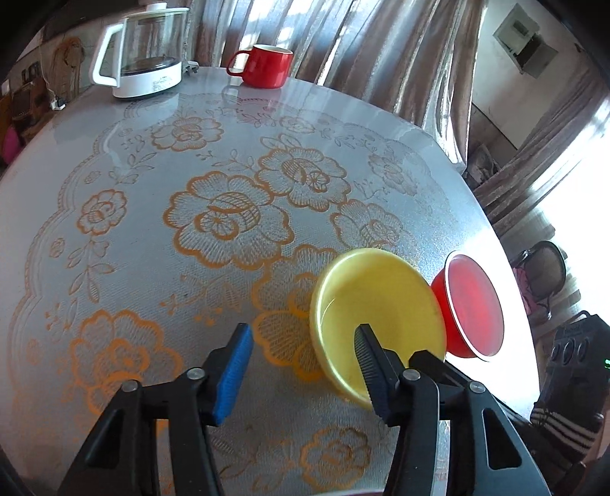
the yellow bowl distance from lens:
18.7 cm.
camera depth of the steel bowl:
Steel bowl not found.
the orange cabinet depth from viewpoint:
Not in frame.
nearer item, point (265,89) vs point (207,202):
Point (207,202).
